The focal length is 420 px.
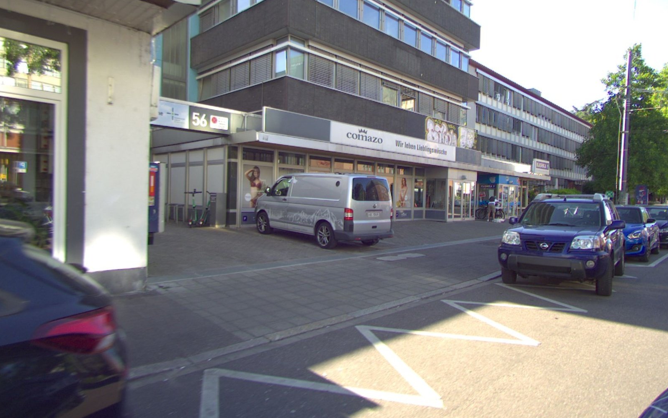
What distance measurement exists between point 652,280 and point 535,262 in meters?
3.13

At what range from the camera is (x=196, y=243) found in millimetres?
10352

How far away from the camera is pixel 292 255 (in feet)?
30.5

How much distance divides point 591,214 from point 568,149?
70.6 meters

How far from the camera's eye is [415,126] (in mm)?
20124

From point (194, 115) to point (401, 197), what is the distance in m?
11.4

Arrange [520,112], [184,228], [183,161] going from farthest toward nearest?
[520,112]
[183,161]
[184,228]

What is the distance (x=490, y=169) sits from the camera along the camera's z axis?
24.2 meters

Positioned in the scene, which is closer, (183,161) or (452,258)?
(452,258)

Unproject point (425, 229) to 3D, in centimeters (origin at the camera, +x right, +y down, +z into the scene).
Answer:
(362, 80, 1647)

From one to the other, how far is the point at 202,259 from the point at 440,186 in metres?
19.0

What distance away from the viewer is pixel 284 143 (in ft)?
45.0

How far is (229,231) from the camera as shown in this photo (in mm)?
12840

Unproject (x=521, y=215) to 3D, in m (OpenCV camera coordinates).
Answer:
(3.80, 0.13, 8.48)

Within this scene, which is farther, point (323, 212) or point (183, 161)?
point (183, 161)

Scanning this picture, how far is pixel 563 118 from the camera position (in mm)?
66594

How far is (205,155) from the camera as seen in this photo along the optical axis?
15024 millimetres

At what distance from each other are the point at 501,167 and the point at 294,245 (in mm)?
18574

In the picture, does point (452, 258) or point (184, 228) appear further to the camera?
point (184, 228)

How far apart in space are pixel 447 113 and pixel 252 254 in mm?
17134

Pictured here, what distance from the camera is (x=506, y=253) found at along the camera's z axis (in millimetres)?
7489

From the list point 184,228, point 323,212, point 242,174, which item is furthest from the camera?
point 242,174

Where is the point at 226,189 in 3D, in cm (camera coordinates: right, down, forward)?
(-366, -63, 1407)
